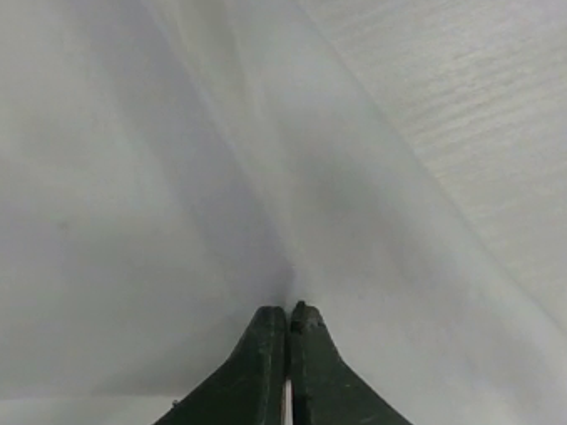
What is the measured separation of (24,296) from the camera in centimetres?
15.9

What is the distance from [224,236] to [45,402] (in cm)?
6.7

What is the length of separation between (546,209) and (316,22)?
7.2cm

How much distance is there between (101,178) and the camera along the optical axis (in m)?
0.15

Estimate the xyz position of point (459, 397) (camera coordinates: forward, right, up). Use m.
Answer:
(0.167, 0.046, -0.048)

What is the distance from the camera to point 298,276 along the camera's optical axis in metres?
0.15

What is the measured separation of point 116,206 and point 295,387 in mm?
71

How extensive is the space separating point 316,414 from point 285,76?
0.08m

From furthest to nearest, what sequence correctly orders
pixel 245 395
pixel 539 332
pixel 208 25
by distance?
pixel 539 332 > pixel 208 25 > pixel 245 395

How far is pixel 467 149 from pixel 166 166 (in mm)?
72

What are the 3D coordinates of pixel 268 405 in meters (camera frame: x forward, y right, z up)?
(0.089, -0.002, -0.027)

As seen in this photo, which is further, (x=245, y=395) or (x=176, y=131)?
(x=176, y=131)

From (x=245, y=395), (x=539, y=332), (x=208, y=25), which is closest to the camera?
(x=245, y=395)

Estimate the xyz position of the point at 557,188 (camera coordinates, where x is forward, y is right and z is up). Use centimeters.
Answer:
(15.9, 6.7, 0.6)

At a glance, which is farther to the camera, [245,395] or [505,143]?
[505,143]

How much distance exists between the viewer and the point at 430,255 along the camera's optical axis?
155 millimetres

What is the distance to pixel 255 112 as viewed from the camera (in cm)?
14.6

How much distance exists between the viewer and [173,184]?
0.488 feet

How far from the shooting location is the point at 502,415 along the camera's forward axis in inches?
6.71

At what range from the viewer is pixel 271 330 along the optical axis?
12.5 centimetres

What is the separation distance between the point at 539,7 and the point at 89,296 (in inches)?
4.91

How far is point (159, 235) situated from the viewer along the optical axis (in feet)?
0.50

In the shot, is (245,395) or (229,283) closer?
(245,395)
